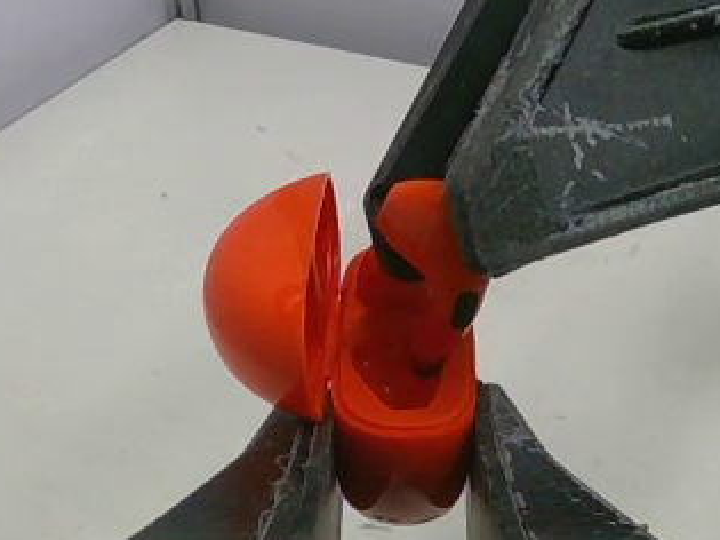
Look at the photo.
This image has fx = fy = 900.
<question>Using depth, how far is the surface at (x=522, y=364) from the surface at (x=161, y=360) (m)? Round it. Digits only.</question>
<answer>0.22</answer>
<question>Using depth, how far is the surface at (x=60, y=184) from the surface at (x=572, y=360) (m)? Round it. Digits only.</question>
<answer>0.42</answer>
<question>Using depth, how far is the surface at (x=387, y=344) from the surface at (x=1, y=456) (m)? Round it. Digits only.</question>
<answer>0.43</answer>
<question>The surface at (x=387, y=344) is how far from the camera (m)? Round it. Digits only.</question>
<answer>0.13</answer>
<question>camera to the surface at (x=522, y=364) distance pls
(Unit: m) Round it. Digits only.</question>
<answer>0.54</answer>
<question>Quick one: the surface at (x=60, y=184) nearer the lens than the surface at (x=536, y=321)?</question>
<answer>No.</answer>
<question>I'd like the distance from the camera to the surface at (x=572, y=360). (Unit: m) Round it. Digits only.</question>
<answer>0.54</answer>
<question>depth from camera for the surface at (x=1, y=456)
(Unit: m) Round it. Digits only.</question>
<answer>0.50</answer>
